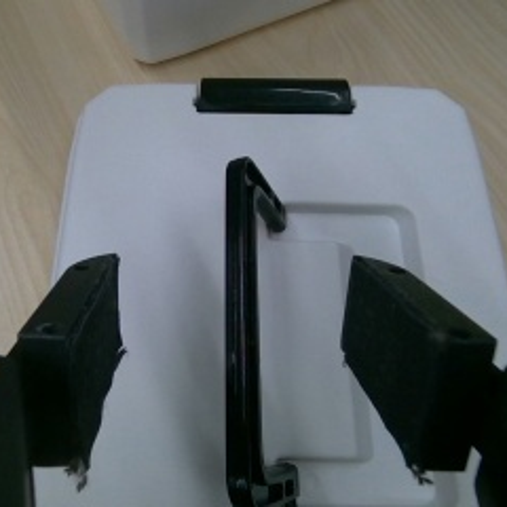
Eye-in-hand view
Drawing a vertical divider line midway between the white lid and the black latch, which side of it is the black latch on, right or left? Right
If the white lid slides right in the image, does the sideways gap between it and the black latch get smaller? Yes
